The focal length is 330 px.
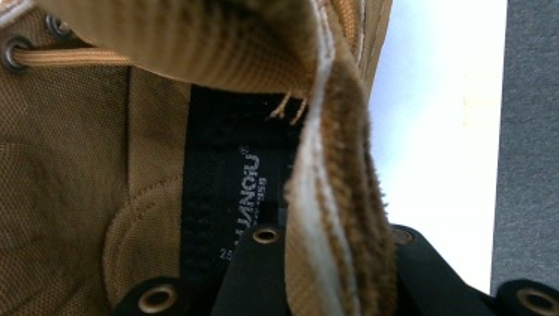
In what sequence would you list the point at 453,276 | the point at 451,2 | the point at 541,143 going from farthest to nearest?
the point at 541,143
the point at 451,2
the point at 453,276

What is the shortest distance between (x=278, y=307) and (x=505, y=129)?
969mm

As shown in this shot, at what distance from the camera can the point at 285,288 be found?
0.205 ft

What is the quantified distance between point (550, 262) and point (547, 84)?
1.527 ft

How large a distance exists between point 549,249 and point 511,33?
568 millimetres

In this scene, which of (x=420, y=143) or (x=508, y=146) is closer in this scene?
(x=420, y=143)

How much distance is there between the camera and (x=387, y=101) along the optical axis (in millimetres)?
264

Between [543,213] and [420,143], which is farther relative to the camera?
[543,213]

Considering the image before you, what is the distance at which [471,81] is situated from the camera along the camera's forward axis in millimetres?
255

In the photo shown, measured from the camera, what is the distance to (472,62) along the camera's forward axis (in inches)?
9.97

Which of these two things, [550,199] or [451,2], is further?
[550,199]

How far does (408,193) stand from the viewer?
0.269 metres

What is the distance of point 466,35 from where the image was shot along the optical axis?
0.251 meters

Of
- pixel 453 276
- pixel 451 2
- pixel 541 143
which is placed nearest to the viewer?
pixel 453 276

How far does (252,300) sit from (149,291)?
21mm

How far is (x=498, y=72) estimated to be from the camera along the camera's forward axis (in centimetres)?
25.4

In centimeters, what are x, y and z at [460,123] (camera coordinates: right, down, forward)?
(14.5, -2.8, 25.7)

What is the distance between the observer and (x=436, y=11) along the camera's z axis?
25.1 centimetres

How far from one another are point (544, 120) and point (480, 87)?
75.4cm

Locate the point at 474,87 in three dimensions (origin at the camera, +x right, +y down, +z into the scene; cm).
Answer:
(15.6, -5.6, 25.6)

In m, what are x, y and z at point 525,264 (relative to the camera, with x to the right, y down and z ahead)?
(0.657, 0.285, 0.846)

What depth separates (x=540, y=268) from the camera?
841mm

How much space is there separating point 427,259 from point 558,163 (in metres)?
1.011
